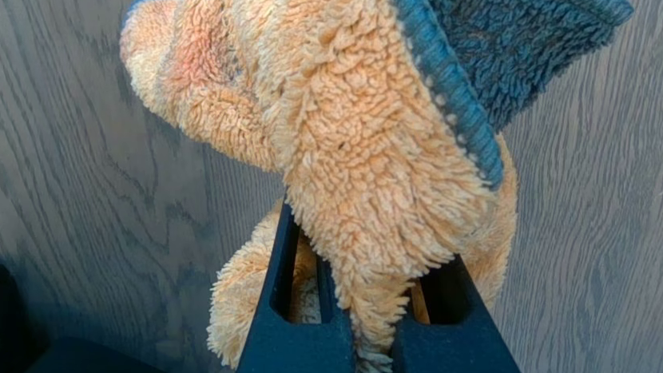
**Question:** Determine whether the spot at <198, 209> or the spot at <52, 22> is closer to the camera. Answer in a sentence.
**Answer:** Of the spot at <198, 209> and the spot at <52, 22>, nearest the camera position is the spot at <52, 22>.

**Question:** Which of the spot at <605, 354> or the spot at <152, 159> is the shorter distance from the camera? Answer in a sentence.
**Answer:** Checking the spot at <605, 354> against the spot at <152, 159>, the one with less depth is the spot at <152, 159>.

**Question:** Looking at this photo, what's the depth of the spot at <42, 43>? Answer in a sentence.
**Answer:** The spot at <42, 43> appears at a camera distance of 0.389 meters.

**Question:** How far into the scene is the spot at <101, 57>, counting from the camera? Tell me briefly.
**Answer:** The depth at the spot at <101, 57> is 0.395 meters.

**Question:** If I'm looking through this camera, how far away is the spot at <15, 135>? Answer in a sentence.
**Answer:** The estimated depth of the spot at <15, 135> from the camera is 0.421 meters.

